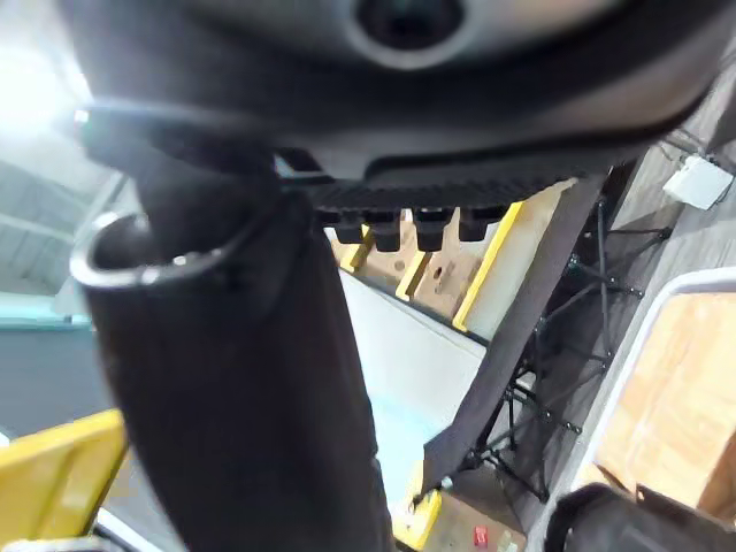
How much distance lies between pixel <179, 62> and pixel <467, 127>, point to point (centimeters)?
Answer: 4.1 centimeters
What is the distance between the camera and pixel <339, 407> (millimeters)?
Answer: 62 millimeters
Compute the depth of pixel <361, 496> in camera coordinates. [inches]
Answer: 2.7 inches
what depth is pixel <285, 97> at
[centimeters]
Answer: 4.9 centimeters
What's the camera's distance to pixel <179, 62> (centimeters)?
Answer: 4.7 centimeters
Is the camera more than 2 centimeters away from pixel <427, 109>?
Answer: yes
